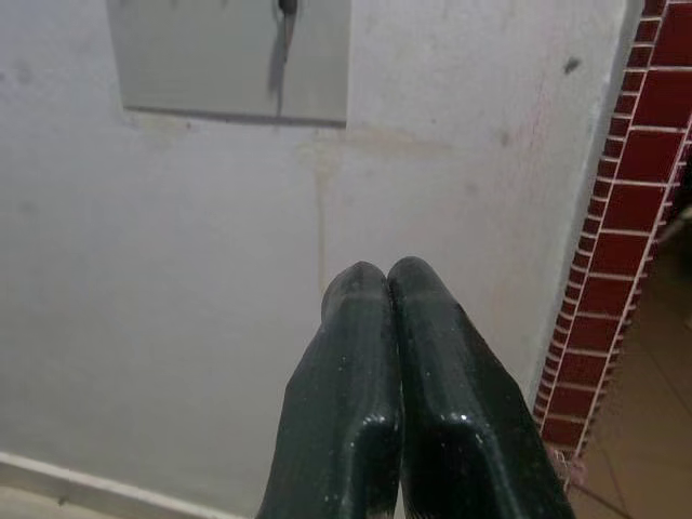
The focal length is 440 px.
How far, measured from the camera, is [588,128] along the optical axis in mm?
458

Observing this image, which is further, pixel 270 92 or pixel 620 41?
pixel 270 92

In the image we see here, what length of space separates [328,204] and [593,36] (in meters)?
0.325

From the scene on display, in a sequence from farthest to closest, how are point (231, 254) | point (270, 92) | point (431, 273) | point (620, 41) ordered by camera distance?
1. point (231, 254)
2. point (270, 92)
3. point (620, 41)
4. point (431, 273)

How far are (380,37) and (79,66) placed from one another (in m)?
0.378

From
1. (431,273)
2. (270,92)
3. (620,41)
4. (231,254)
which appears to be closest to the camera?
(431,273)

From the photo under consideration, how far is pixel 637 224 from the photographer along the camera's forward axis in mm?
456

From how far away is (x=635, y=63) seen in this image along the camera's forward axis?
41.3 centimetres

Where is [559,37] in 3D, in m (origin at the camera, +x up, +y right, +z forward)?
(0.210, 0.211, 0.433)

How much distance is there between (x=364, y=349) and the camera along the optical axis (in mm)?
64

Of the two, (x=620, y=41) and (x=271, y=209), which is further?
(x=271, y=209)

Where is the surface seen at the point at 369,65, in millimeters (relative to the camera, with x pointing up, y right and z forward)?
(200, 27, 476)

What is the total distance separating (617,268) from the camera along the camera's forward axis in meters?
0.478

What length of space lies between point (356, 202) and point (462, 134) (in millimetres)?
145

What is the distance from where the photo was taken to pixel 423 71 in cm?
46.9

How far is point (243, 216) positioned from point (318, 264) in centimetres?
11.6

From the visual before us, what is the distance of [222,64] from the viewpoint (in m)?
0.506

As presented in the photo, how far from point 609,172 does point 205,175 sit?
465mm

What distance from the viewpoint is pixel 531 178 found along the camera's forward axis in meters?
0.489

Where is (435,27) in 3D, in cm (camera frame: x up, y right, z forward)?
(22.8, 9.2, 45.0)

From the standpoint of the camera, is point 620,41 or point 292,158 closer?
point 620,41

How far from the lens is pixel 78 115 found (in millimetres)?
580

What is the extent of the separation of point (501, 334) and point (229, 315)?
0.381m
